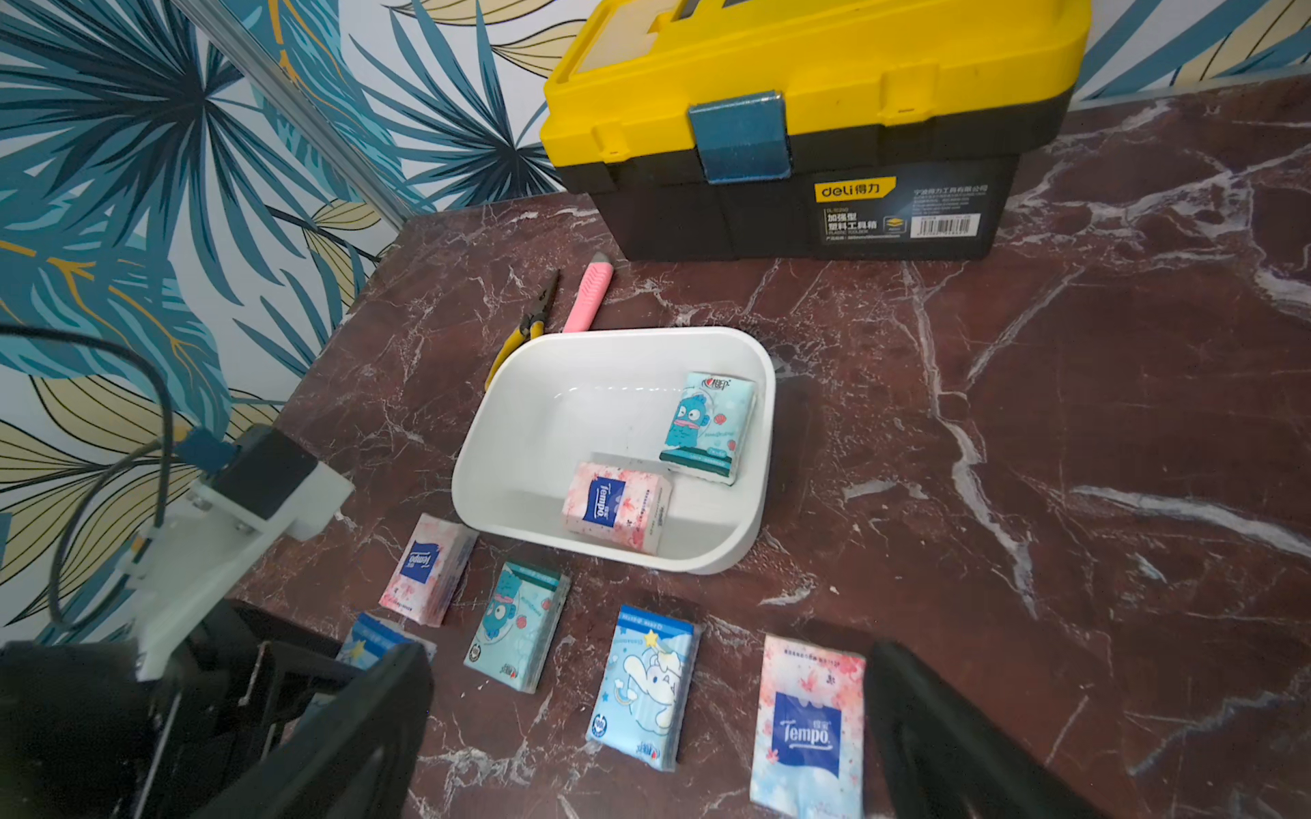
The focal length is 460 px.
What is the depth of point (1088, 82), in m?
0.400
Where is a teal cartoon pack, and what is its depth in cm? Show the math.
Location: (705, 425)
Edges: (696, 470), (726, 375)
Size in the image = sqrt((726 - 696)^2 + (470 - 375)^2) = 100 px
Actual size ≈ 7.3 cm
Depth = focal length * actual size / size in the image = 460 * 7.3 / 100 = 33.6 cm
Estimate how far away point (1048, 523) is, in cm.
26.4
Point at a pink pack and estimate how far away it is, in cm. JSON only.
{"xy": [616, 506], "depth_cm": 33.8}
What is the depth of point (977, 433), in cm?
30.0
